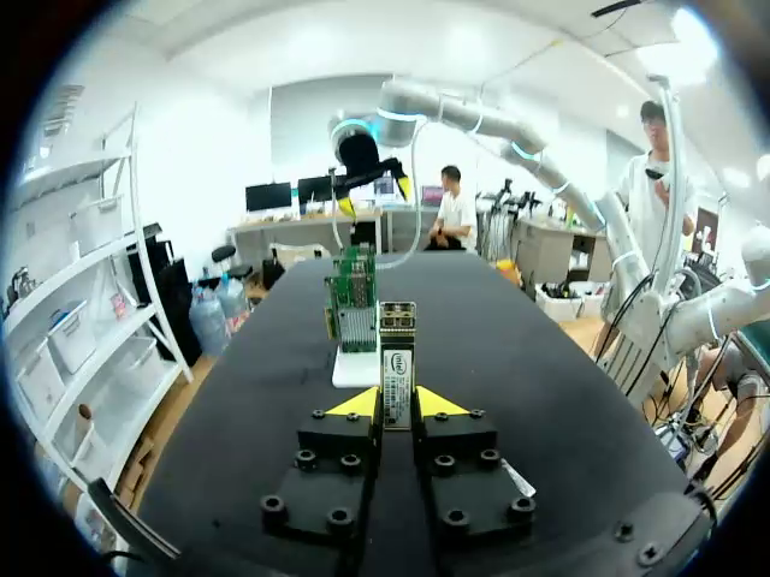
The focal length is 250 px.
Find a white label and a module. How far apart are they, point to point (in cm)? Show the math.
White label: pixel (397, 361), depth ≈ 11.1 cm
Module: pixel (351, 307), depth ≈ 32.9 cm
Gap in the image plane ≈ 6.1 cm
Depth gap = 32.9 - 11.1 = 21.8 cm
Distance = √(gap in the image plane² + depth gap²) = √(6.1² + 21.8²) = 22.6 cm
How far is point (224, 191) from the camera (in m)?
2.199
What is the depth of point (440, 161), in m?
2.878
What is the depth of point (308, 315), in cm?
53.2
